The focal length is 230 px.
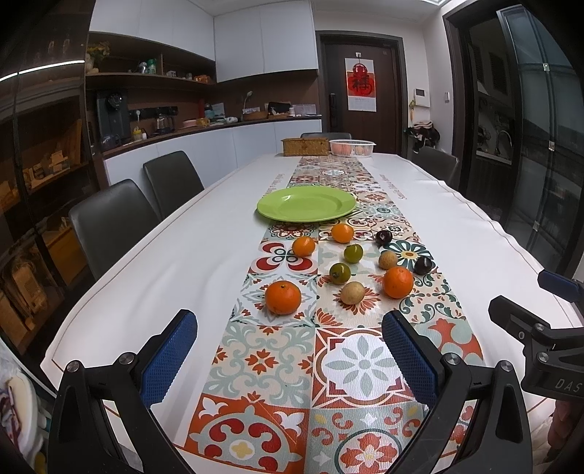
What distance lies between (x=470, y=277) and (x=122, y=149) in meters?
1.300

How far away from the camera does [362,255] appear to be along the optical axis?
31.6 cm

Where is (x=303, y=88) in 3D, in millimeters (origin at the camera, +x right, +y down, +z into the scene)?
(147, -1682, 1925)

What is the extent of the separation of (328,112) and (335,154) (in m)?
1.421

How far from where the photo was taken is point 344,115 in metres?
2.186

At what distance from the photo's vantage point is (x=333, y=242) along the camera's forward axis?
1.223 feet

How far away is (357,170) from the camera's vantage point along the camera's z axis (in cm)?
82.3

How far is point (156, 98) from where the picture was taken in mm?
1331

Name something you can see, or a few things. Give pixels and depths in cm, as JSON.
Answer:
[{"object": "patterned table runner", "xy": [361, 368], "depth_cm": 18.0}, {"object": "wicker box", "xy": [305, 146], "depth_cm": 114.5}, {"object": "white basket", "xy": [352, 148], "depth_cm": 106.3}, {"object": "empty green plate", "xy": [307, 204], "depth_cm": 51.2}]

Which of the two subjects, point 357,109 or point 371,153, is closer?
point 371,153

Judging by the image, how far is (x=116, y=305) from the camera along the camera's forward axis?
0.866ft

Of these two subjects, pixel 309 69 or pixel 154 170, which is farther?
pixel 309 69

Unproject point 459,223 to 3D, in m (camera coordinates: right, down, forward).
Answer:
(0.395, -0.057, 0.409)

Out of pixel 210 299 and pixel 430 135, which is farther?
pixel 430 135

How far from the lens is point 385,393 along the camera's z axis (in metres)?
0.153

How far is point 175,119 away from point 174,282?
2028 mm

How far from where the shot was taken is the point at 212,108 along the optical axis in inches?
82.74
